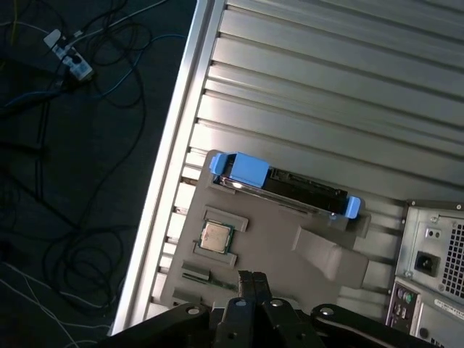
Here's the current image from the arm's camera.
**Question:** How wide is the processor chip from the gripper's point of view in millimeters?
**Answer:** roughly 36mm

